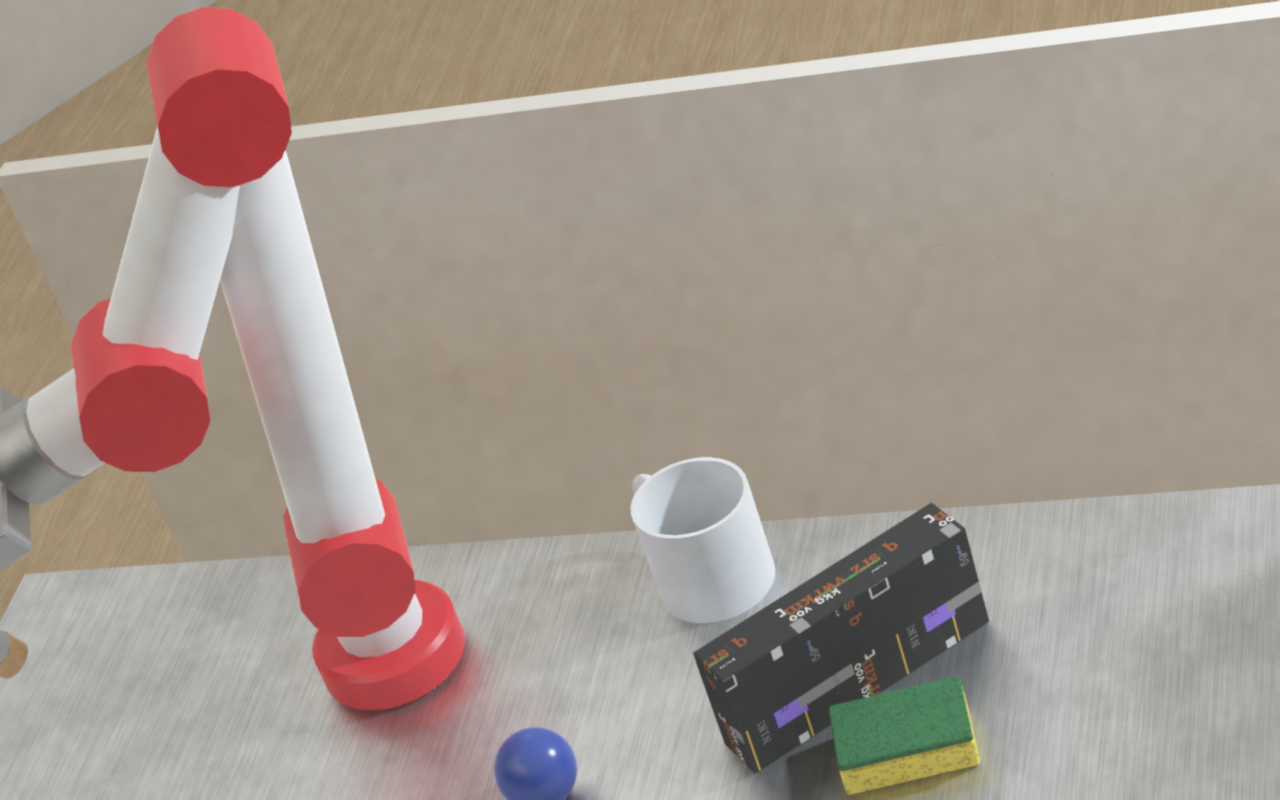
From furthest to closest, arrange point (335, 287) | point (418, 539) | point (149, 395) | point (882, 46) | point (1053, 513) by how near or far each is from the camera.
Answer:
point (882, 46)
point (418, 539)
point (335, 287)
point (1053, 513)
point (149, 395)

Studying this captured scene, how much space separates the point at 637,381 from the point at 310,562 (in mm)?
449

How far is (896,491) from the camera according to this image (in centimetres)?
228.6

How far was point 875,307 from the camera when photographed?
216.5 centimetres

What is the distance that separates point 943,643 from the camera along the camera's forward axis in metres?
1.864

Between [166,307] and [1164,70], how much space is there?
744 millimetres

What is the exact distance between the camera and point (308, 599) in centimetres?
191.1

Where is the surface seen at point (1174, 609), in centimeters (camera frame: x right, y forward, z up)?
(36.1, 184.0, -14.2)

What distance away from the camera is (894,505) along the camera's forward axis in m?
2.296

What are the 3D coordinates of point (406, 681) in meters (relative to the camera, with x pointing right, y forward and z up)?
(-0.168, 1.960, -0.203)

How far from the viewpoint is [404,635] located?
1971 mm

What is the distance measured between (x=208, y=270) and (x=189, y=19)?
160 mm

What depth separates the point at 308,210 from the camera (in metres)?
2.215

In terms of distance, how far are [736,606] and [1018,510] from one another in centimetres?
21.5

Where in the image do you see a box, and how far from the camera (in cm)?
(842, 636), 181.2 cm

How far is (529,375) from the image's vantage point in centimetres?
228.3

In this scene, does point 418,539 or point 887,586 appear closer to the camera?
point 887,586

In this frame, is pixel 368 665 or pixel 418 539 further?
pixel 418 539

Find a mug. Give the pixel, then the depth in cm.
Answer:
[712, 556], 191.9 cm
